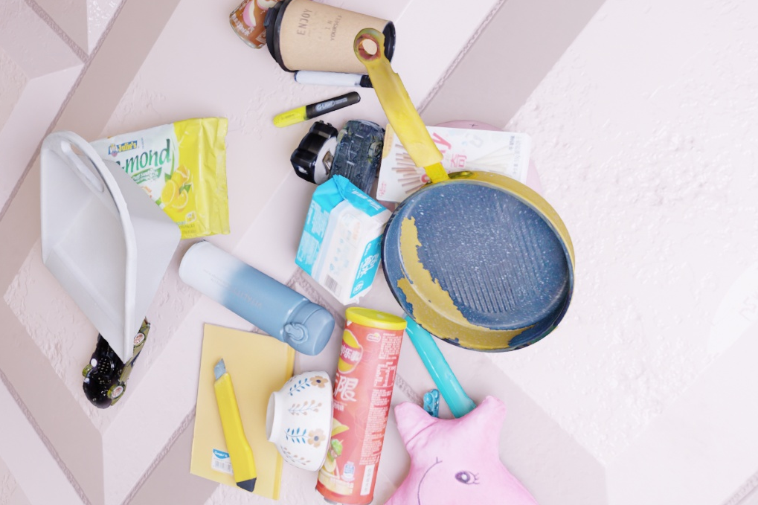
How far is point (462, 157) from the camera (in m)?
0.71
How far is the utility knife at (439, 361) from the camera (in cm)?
77.0
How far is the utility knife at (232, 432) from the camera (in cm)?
88.2
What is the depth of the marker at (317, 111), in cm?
85.5
